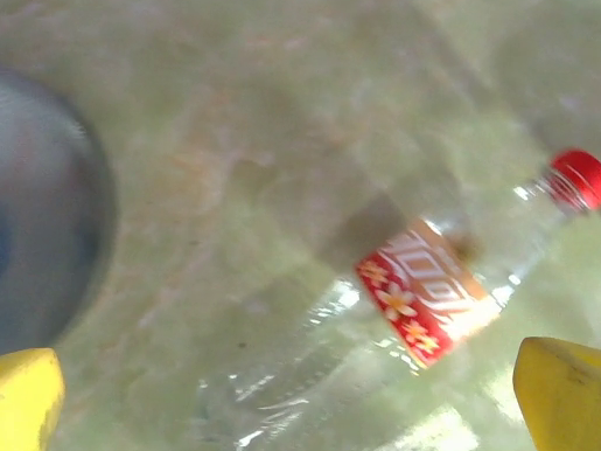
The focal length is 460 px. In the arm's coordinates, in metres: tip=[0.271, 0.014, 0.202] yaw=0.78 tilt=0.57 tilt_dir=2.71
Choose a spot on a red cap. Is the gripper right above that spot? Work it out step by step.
Red cap: pixel (582, 178)
Going straight down, the gripper lands at: (355, 278)
Error right in the picture ≈ 0.112 m
Error up in the picture ≈ 0.051 m
Picture right, in the arm's axes = (cos(yaw), sin(yaw)) = (cos(0.78), sin(0.78)) = (0.711, 0.703)
Picture up, in the arm's axes = (-sin(yaw), cos(yaw)) = (-0.703, 0.711)
Move = error right × picture right + error up × picture up = 0.112 × (0.711, 0.703) + 0.051 × (-0.703, 0.711) = (0.044, 0.115) m
Goal = tip + move = (0.271, 0.014) + (0.044, 0.115) = (0.315, 0.129) m
Distance to move = √(0.044² + 0.115²) = 0.123 m
Lined up (within 0.02 m)? 0.123 ≥ 0.02, so no
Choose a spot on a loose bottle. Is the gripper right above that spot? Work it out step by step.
Loose bottle: pixel (417, 298)
Going straight down, the gripper lands at: (355, 278)
Error right in the picture ≈ 0.032 m
Error up in the picture ≈ -0.003 m
Picture right, in the arm's axes = (cos(yaw), sin(yaw)) = (cos(0.78), sin(0.78)) = (0.711, 0.703)
Picture up, in the arm's axes = (-sin(yaw), cos(yaw)) = (-0.703, 0.711)
Move = error right × picture right + error up × picture up = 0.032 × (0.711, 0.703) + (-0.003) × (-0.703, 0.711) = (0.025, 0.020) m
Goal = tip + move = (0.271, 0.014) + (0.025, 0.020) = (0.296, 0.034) m
Distance to move = √(0.025² + 0.020²) = 0.032 m
Lined up (within 0.02 m)? 0.032 ≥ 0.02, so no
